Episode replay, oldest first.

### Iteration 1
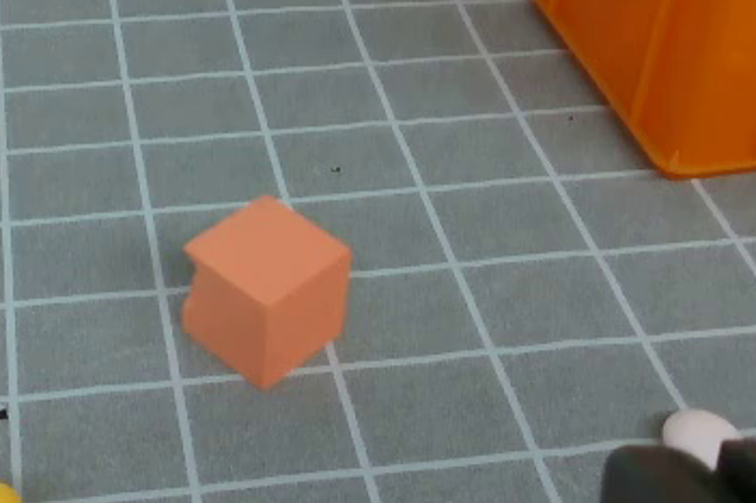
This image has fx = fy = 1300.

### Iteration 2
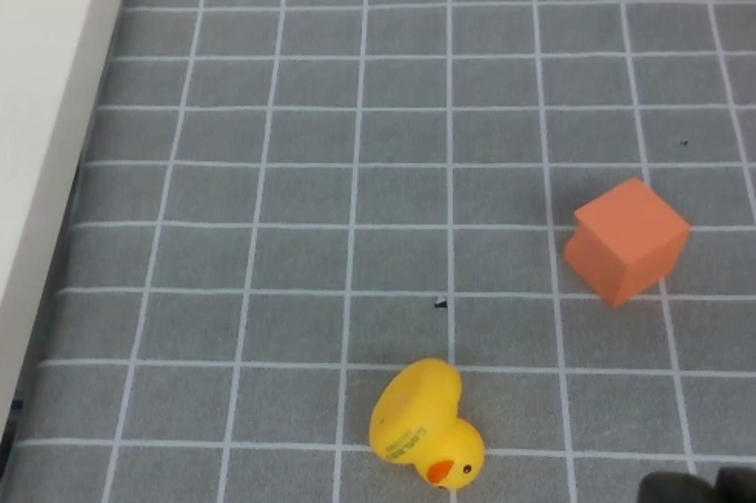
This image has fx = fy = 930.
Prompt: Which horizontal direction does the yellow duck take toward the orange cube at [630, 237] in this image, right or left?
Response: right

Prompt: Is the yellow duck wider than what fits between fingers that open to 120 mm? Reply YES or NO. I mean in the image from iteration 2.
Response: NO

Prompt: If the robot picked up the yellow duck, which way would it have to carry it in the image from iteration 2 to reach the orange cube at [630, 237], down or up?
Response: up

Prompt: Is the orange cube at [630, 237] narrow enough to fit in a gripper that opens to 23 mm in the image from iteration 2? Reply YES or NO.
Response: NO

